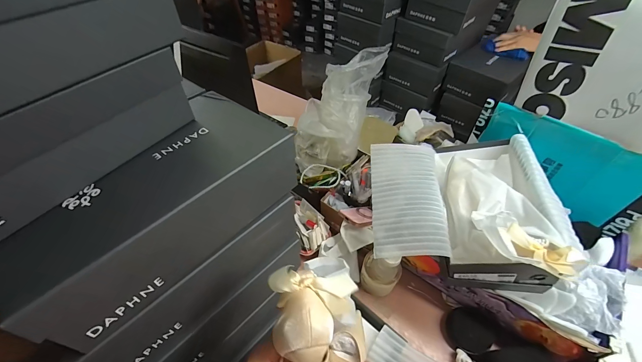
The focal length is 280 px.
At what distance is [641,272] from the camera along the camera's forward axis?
0.626 m

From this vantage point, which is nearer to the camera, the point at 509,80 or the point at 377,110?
the point at 509,80

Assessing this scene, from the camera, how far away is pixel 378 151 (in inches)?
26.39

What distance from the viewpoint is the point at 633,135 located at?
50.9cm

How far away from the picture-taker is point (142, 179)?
321 mm

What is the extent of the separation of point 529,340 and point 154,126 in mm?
765

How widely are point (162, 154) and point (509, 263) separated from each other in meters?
0.553

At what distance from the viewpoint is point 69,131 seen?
0.872 feet

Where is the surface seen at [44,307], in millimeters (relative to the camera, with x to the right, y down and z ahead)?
(-218, 99, 221)

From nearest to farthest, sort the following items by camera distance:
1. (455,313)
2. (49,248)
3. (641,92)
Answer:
1. (49,248)
2. (641,92)
3. (455,313)

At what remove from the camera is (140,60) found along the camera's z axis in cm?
29.6

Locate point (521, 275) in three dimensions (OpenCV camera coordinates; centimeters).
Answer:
(35.3, 16.6, 49.6)

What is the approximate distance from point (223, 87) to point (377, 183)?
564 millimetres

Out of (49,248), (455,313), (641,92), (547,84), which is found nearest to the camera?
(49,248)

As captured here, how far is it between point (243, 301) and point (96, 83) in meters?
0.344

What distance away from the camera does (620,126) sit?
0.515 m

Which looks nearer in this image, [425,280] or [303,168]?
[425,280]

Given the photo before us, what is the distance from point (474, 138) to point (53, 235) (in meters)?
0.806

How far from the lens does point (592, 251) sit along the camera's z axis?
626 mm

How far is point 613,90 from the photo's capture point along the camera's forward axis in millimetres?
498

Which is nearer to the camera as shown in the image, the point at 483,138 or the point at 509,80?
the point at 483,138

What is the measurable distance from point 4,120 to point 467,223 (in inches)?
25.29

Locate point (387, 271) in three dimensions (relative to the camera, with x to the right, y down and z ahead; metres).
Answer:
(0.151, 0.204, 0.633)
